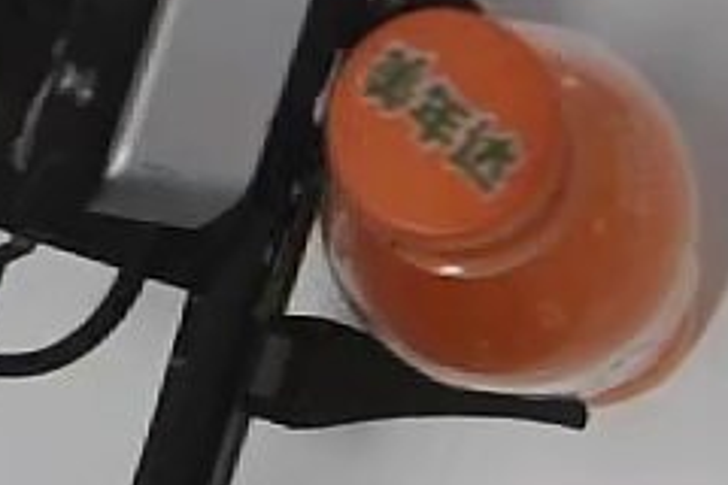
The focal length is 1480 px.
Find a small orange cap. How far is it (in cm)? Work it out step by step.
Position in the image: (447, 128)
Endpoints: (329, 127), (565, 127)
Size in the image = 565 - 329 = 236 px
Real size ≈ 2.9 cm
Distance from the camera = focal length × real size / size in the image = 1480 × 2.9 / 236 = 18.2 cm
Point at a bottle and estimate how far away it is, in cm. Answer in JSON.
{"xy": [508, 219], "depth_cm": 18.1}
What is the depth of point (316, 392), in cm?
30.9
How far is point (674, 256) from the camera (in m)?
0.234
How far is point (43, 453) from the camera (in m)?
0.433
